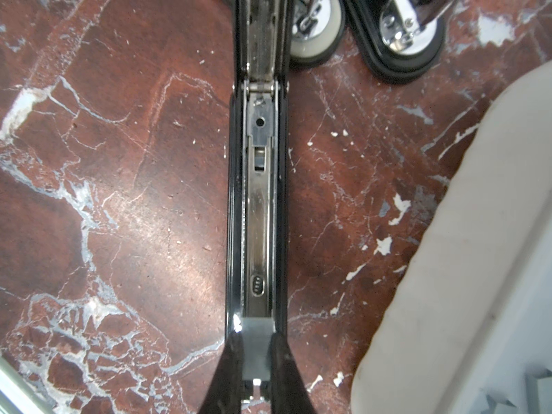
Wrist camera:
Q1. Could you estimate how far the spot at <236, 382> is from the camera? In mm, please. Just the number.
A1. 65

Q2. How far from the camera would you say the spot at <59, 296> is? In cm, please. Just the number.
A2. 13.0

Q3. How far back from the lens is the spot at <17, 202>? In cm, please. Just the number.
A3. 12.4

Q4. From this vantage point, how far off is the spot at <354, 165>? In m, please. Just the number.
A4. 0.139

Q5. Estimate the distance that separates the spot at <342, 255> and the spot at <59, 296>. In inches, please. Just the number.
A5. 6.8

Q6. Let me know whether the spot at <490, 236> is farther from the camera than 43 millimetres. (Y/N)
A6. Y

